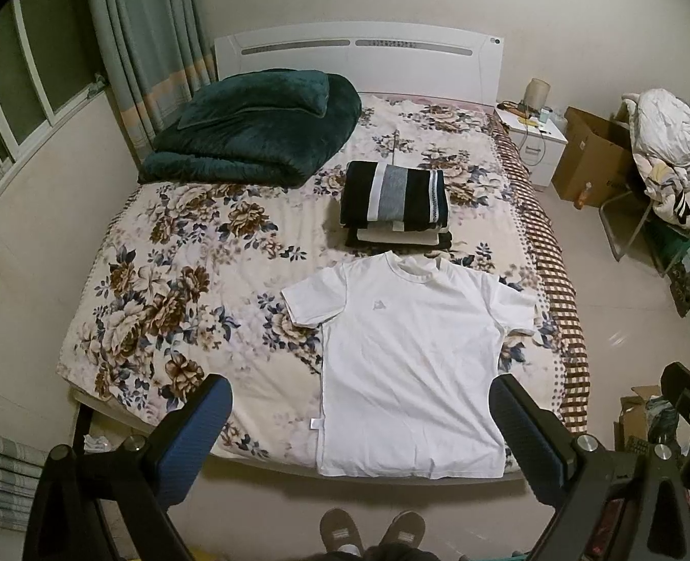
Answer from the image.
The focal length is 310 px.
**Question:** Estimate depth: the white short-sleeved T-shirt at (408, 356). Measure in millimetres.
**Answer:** ~727 millimetres

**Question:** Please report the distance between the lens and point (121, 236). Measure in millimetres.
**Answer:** ~999 millimetres

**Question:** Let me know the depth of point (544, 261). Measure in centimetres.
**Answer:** ~86.3 centimetres

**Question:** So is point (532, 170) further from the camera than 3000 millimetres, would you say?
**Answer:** No

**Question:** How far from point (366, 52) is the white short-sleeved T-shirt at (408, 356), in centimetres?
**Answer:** ~176.9 centimetres

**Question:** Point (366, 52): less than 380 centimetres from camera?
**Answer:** Yes

